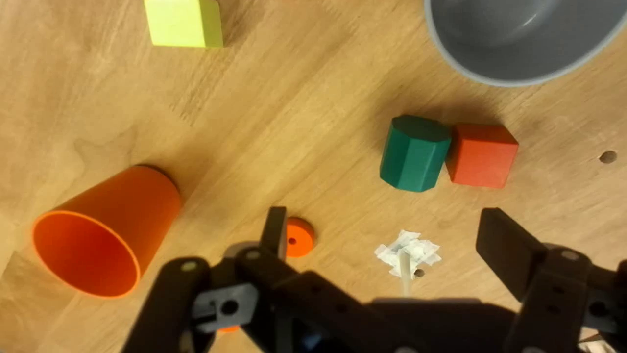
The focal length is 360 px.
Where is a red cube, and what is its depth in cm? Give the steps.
Location: (482, 162)
Edges: (477, 186), (486, 124)
Apparent size = √((486 - 477)² + (186 - 124)²) = 63 px
Actual size ≈ 4.1 cm
Depth = focal length · actual size / apparent size = 360 · 4.1 / 63 = 23.4 cm
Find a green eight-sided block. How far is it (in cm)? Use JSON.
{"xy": [416, 154], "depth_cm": 21.7}
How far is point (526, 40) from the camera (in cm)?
20.0
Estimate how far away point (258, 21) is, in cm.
22.9
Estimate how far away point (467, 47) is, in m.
0.208
